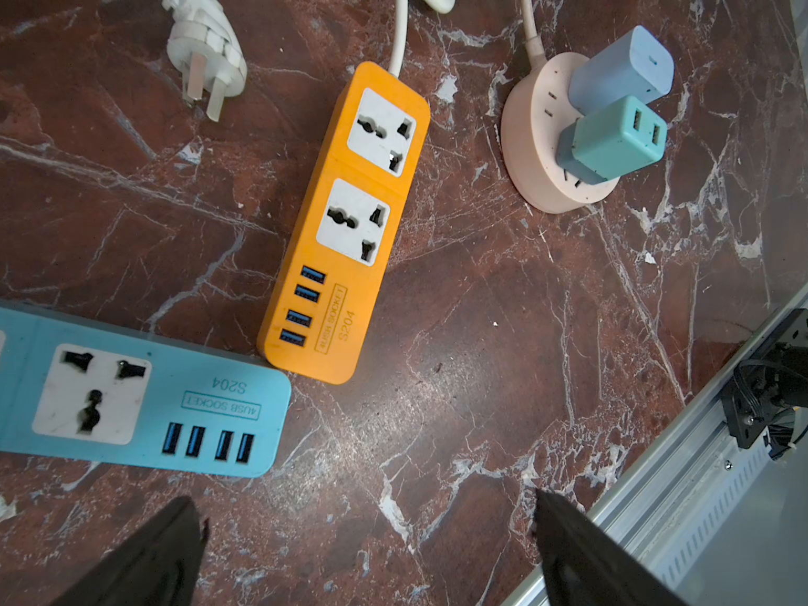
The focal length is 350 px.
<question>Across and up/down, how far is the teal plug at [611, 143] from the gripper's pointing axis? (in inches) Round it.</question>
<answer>It's 6 in right and 3 in up in the gripper's frame.</answer>
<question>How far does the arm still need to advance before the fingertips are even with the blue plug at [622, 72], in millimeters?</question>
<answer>That'd be 196 mm.</answer>
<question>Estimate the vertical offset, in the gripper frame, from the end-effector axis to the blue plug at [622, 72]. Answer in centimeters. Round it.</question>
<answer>The up/down move of the end effector in its own frame that lines it up with the blue plug at [622, 72] is 12 cm up.</answer>
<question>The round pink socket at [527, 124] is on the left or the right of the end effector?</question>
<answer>Right for the round pink socket at [527, 124].</answer>
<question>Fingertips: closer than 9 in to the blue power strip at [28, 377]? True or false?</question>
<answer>true</answer>
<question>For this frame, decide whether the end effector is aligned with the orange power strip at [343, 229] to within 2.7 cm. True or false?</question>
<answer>false</answer>
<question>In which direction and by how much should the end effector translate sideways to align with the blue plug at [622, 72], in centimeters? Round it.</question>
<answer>For the blue plug at [622, 72]: 16 cm right.</answer>
